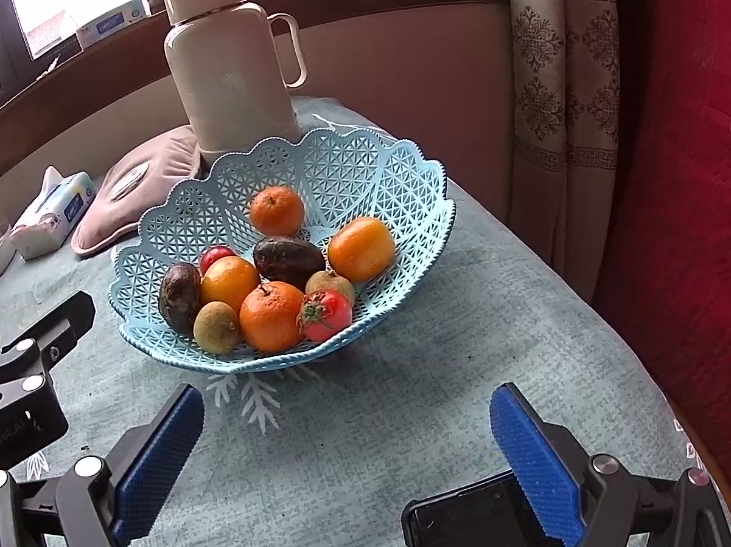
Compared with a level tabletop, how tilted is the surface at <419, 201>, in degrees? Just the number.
51
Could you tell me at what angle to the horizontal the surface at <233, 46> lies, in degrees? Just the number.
88
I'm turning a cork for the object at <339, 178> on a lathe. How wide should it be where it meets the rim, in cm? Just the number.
20.6
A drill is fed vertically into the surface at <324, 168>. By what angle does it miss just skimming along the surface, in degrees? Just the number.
37
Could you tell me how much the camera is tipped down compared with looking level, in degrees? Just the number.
41
